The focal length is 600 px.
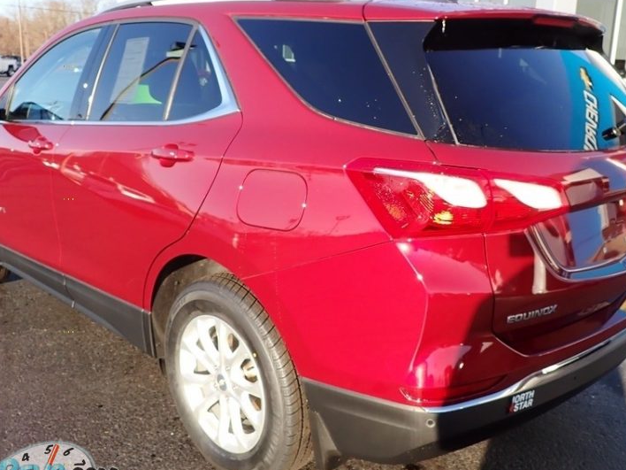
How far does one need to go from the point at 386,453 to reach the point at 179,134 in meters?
1.44

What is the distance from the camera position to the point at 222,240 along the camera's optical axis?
2.20 m

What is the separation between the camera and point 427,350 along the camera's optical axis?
1767 millimetres

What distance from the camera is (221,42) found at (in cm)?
242

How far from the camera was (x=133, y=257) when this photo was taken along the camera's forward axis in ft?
8.85

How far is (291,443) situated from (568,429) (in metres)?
1.41

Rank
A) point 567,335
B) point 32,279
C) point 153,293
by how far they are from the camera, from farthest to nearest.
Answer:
point 32,279, point 153,293, point 567,335

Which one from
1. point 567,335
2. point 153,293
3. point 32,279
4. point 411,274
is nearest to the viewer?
point 411,274

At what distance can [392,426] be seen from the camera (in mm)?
1866

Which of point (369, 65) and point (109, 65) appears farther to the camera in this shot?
point (109, 65)

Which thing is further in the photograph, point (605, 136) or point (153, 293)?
point (153, 293)

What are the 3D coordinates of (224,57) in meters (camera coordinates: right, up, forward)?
(-0.36, 0.72, 2.40)

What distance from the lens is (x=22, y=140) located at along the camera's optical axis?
3.41 metres

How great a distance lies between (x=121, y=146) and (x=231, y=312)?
0.99m

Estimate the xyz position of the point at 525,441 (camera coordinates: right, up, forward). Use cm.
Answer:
(94, -91, 270)

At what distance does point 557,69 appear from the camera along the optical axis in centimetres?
226

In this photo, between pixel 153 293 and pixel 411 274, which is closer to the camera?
pixel 411 274

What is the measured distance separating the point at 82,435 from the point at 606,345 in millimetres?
2208

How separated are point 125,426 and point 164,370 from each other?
31cm

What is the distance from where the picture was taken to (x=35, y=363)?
131 inches

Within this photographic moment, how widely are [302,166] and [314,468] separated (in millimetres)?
1320

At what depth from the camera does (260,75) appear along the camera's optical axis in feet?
7.40

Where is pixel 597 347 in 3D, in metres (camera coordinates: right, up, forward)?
(1.02, -0.40, 2.18)
